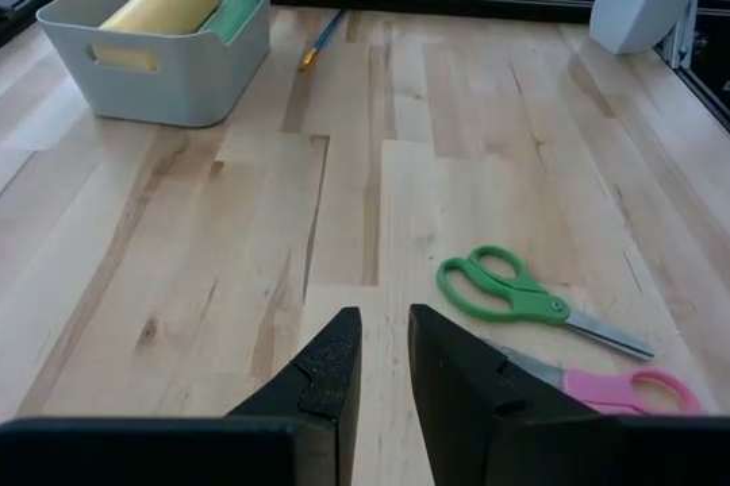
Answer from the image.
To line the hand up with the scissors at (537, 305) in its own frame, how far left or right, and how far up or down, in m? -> right: 0.103, down: 0.065
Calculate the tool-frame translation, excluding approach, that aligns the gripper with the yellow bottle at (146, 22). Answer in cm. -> left: 16.7, up: 10.6
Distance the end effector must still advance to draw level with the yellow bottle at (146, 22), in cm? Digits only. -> 28.4
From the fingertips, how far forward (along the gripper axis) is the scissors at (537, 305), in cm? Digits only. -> 13.4
